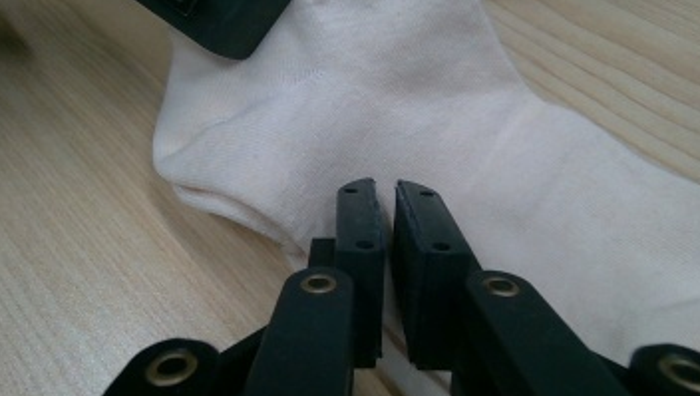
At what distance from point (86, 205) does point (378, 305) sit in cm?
9.3

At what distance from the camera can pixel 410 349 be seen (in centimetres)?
7.5

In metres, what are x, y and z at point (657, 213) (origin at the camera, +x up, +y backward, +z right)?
(-0.004, -0.099, 0.071)

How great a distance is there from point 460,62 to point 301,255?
62mm

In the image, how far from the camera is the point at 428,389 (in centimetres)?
8.5

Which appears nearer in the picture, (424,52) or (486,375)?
(486,375)

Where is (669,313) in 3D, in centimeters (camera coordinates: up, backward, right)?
(-2.4, -8.9, 6.6)

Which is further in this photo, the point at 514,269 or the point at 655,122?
the point at 655,122

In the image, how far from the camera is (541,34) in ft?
0.504

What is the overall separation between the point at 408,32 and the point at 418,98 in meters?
0.016

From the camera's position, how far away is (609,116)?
0.443 ft

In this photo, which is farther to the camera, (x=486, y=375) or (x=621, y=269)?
(x=621, y=269)

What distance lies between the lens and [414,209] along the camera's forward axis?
0.083 meters

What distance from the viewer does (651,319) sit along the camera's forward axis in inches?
3.50

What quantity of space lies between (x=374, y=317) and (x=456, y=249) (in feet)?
0.059

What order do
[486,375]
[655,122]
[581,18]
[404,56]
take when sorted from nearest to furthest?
[486,375] → [404,56] → [655,122] → [581,18]

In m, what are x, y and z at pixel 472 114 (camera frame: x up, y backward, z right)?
(0.022, -0.114, 0.032)

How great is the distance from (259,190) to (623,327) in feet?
0.266

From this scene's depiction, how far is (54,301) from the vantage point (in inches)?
4.22

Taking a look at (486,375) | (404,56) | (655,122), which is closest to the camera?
(486,375)

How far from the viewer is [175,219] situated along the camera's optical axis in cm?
11.8

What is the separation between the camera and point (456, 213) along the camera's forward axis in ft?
0.329

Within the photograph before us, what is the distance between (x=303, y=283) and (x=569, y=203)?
66 mm
